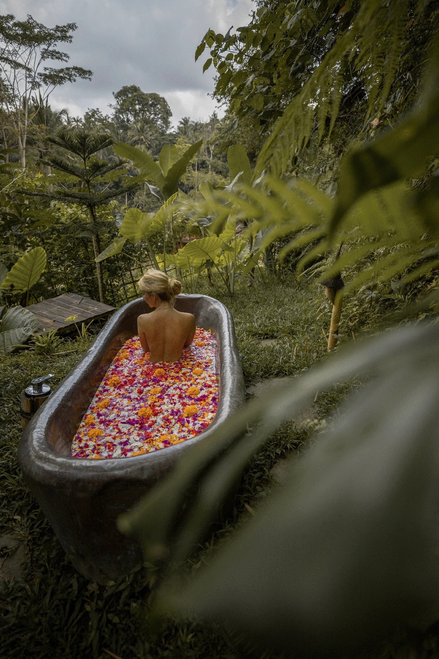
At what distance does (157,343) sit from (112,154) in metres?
30.1

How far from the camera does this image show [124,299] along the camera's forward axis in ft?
17.9

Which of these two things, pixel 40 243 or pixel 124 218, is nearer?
pixel 124 218

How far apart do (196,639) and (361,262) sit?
105 inches

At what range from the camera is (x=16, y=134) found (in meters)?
12.9

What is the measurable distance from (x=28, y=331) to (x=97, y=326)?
1.70m

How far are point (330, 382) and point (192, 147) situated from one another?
188 inches

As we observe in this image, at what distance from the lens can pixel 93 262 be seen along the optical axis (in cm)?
509

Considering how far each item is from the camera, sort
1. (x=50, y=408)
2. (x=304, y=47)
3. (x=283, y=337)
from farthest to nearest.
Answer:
1. (x=283, y=337)
2. (x=50, y=408)
3. (x=304, y=47)

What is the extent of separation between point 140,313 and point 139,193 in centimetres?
1936

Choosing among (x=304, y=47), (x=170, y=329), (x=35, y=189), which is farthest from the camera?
(x=35, y=189)

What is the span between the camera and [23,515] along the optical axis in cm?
170

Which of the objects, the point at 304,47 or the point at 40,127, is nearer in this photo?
the point at 304,47

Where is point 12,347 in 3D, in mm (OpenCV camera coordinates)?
(-1678, 148, 2627)

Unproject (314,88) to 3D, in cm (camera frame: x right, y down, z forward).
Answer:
(10, -25, 33)

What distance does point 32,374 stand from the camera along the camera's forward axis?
2896 mm

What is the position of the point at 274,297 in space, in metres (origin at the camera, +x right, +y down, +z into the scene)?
(0.82, -0.49, 4.89)

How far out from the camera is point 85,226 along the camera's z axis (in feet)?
13.4

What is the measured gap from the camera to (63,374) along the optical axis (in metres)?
2.88

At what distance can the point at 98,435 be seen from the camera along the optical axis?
196 centimetres

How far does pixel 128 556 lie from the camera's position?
135 centimetres

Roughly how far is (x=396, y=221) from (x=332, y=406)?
2.13m

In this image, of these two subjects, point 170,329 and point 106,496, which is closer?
point 106,496
